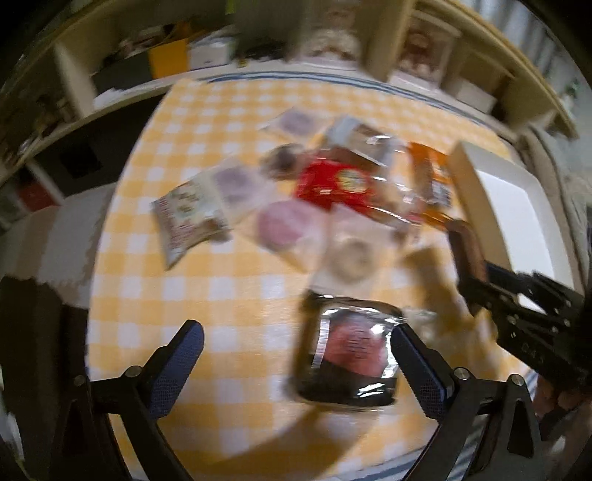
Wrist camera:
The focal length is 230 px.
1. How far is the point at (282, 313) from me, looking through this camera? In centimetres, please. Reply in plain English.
In camera coordinates, the point at (282, 313) has a depth of 16.9cm.
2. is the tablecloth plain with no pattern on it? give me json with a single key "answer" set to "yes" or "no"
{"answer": "no"}
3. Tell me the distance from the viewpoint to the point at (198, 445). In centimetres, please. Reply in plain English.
Along the camera's viewing axis, the point at (198, 445) is 12.2cm out.
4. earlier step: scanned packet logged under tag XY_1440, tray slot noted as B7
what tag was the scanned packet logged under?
XY_1440
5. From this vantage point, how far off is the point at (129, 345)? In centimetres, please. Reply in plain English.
The distance between the lens and the point at (129, 345) is 13.6cm.
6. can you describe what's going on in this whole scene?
a bunch of small wrapped snacks and packets are spread over a table with a yellow and white checkered cloth, with a white box off to the right. a gripper with two dark padded fingers reaches in from the bottom, and another black robot arm comes in from the right. there are shelves with assorted things on them behind the table.
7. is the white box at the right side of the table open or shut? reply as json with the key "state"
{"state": "open"}
